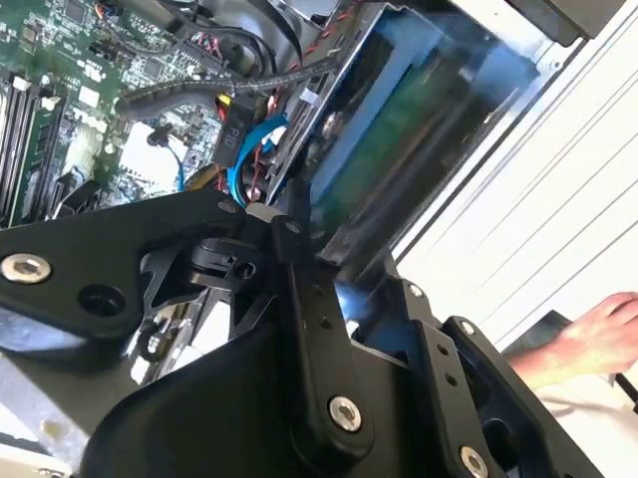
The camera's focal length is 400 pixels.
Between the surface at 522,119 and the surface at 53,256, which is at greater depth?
The surface at 522,119
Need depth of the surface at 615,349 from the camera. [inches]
22.8 in
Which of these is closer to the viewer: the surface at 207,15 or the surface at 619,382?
The surface at 207,15
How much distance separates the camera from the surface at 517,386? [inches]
3.9 in
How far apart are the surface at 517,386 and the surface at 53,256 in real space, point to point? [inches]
4.2 in
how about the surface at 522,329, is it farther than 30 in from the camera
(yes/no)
No
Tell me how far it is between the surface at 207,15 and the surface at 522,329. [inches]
17.9 in
